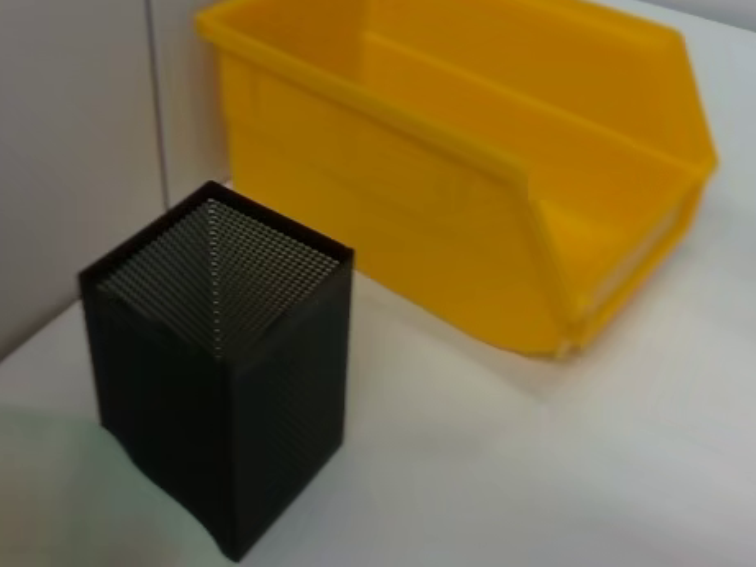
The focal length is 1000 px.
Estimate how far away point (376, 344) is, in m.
0.472
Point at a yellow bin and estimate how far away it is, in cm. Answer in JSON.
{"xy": [578, 169], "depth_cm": 53.9}
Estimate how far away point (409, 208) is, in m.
0.455
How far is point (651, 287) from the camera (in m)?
0.507
